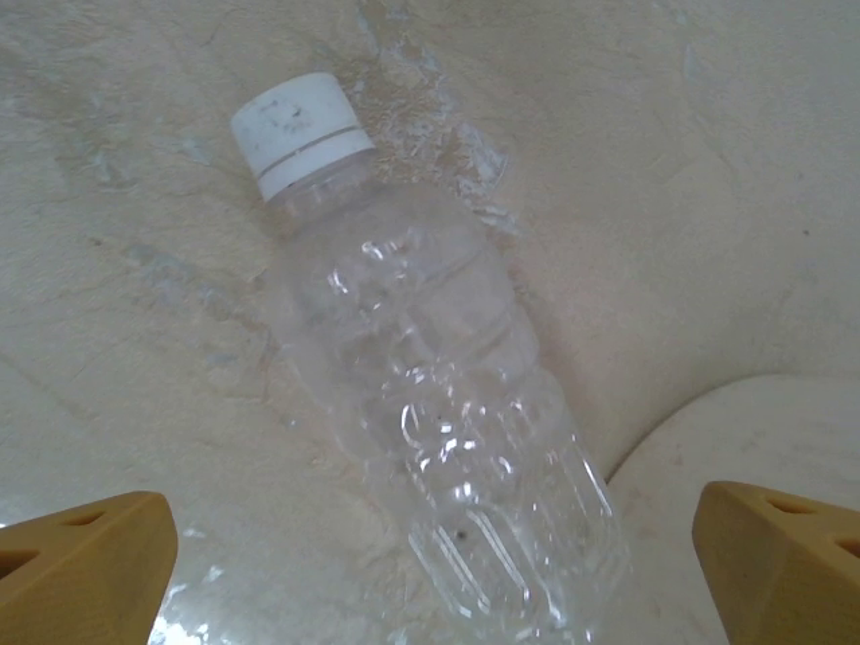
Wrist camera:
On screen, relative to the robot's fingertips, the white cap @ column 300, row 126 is higher.
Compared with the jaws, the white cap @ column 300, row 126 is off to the left.
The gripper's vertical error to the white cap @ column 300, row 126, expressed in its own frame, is 59 mm up.
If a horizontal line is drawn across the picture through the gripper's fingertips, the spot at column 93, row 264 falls above it.
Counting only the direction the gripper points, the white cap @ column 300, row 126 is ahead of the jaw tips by 57 mm.
